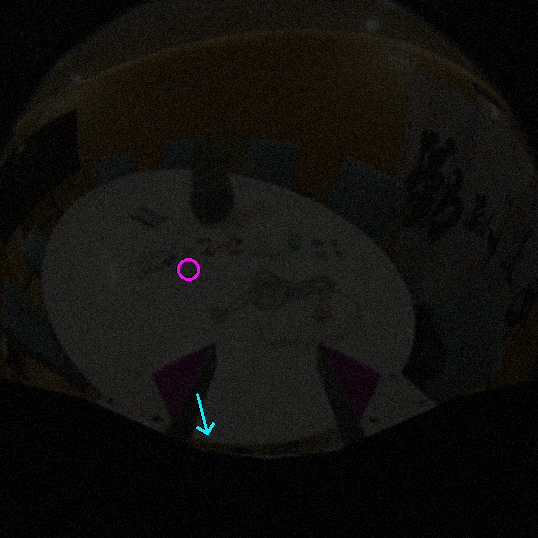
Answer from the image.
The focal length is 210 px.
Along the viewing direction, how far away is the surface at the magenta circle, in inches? About 27.3in from the camera.
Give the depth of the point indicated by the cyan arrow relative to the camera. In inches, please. Estimated at 13.3in.
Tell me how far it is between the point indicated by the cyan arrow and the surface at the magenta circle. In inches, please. roughly 20.7in
